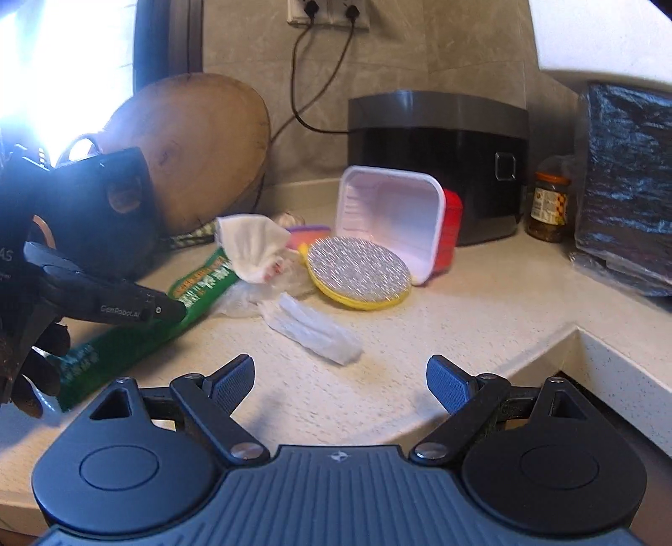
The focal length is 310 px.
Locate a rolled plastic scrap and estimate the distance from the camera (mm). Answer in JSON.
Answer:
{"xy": [315, 331], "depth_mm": 223}

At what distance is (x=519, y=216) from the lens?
0.442m

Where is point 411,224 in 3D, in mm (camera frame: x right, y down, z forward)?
(82, -75, 364)

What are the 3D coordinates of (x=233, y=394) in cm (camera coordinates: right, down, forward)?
(-4.1, 3.9, 10.6)

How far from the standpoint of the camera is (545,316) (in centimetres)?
25.7

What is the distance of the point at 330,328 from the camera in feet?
0.717

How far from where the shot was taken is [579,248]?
34.6cm

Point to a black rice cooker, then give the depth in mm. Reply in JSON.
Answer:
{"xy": [437, 155], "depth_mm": 374}

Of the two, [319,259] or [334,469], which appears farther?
[319,259]

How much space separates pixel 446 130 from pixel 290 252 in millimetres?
255

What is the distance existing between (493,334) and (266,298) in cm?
19.9

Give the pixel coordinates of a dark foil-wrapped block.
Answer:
(630,180)

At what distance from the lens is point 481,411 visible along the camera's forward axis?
0.071 metres

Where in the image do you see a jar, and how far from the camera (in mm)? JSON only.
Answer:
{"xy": [548, 206], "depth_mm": 422}

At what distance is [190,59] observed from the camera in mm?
490

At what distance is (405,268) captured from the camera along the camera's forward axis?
12.69 inches

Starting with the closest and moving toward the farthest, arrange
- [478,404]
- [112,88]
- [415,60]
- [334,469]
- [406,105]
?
[334,469] → [478,404] → [406,105] → [112,88] → [415,60]

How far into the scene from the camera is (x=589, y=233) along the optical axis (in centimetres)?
32.1

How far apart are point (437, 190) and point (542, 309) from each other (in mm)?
160

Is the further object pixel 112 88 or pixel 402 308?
pixel 112 88

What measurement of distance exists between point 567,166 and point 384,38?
51.2 centimetres
